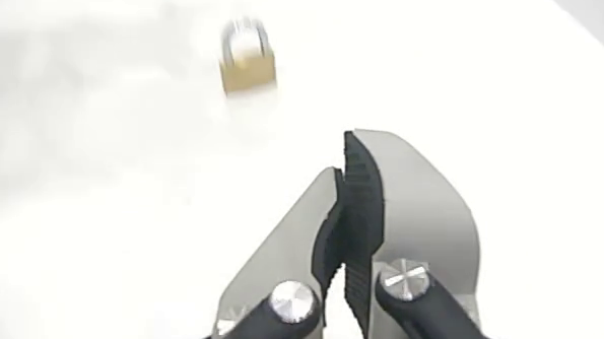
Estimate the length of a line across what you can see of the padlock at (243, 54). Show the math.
Actual span ≈ 4.2 cm
Endpoints: (221, 58), (272, 50)
Span in pixels = √((272 − 221)² + (58 − 50)²) = 52 px
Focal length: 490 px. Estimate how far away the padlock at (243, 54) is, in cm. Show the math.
Depth = focal length × actual span / span in pixels = 490 × 4.2 / 52 = 39.6 cm
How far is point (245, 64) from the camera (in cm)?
39.2
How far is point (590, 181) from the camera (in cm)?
35.4
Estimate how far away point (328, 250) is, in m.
0.105
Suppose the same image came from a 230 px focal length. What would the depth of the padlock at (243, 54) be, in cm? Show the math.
Depth = focal length × actual span / span in pixels = 230 × 4.2 / 52 = 18.6 cm
